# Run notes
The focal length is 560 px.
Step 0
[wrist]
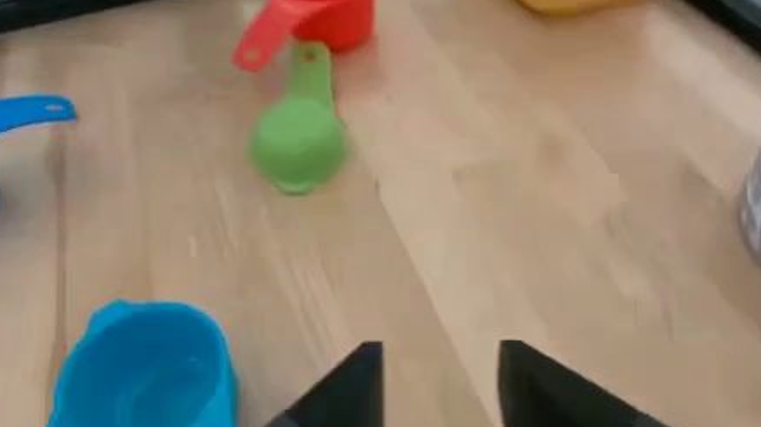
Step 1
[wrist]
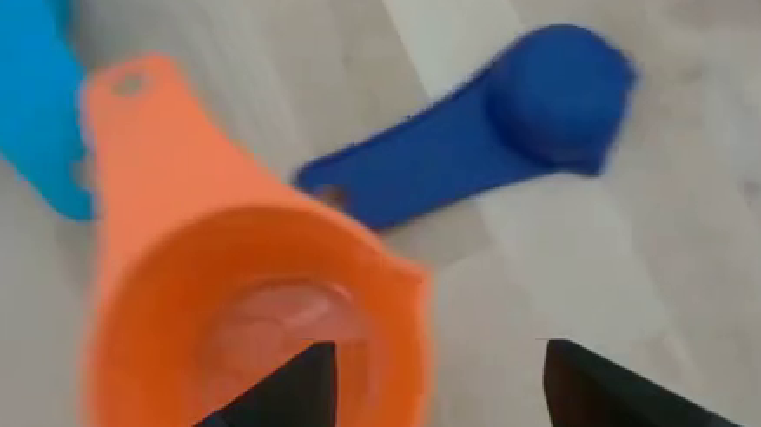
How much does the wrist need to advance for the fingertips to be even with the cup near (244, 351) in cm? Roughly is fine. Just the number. 6
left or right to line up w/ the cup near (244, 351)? left
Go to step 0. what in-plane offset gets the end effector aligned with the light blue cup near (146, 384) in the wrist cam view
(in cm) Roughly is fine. left: 12 / down: 9
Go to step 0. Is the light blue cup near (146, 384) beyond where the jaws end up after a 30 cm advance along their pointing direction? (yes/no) No.
